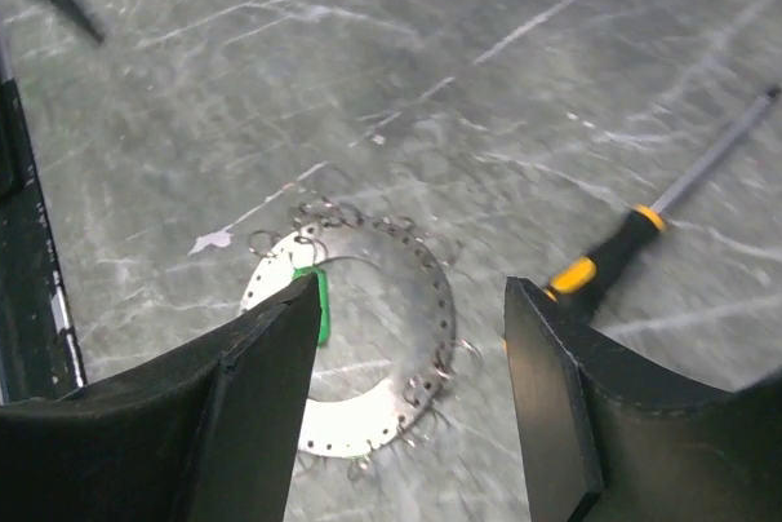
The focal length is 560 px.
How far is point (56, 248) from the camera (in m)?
0.421
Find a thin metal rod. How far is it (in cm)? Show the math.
Location: (741, 125)
Endpoints: (657, 212), (780, 87)
Apparent span = sqrt((780 - 657)^2 + (212 - 87)^2) = 175 px
Actual span: about 9.6 cm
Distance = focal length * actual span / apparent span = 560 * 9.6 / 175 = 30.7 cm
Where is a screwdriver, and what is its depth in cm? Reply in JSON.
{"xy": [578, 287], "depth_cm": 27.5}
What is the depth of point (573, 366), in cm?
8.4
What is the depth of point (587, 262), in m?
0.281
